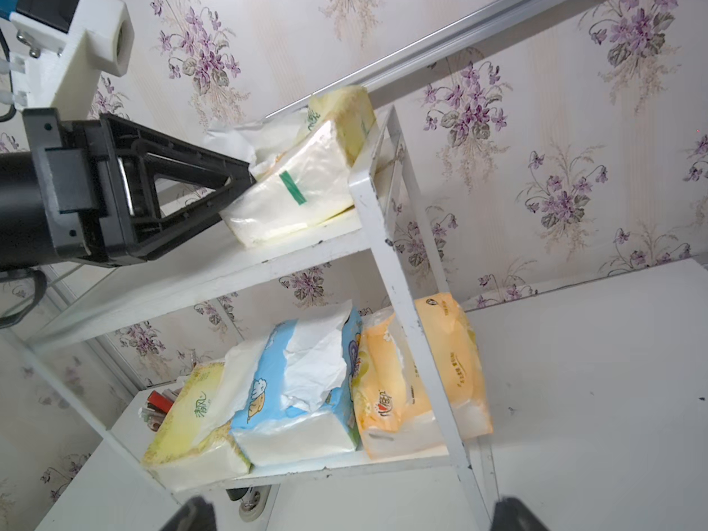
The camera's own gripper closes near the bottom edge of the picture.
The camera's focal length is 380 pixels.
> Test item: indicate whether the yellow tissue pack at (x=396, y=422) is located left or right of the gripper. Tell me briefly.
The yellow tissue pack at (x=396, y=422)? right.
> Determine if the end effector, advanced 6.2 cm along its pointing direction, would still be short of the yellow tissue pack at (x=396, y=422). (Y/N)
Y
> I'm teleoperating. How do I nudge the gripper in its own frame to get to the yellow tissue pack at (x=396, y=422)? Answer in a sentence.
It's 3.5 cm to the right, 10.9 cm down and 14.9 cm forward in the gripper's frame.
